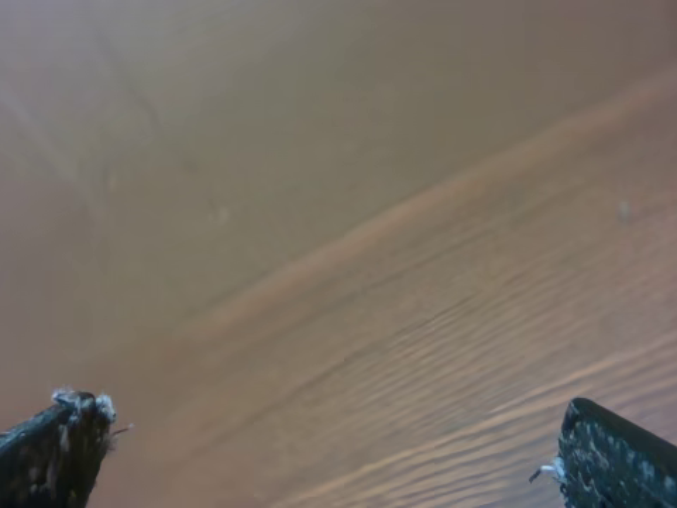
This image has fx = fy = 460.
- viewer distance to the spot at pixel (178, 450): 43.2cm
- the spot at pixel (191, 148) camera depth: 58.3cm
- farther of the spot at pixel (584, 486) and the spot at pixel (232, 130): the spot at pixel (232, 130)
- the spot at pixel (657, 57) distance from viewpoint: 56.1cm
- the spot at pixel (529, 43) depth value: 54.9cm
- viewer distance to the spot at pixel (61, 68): 53.7cm
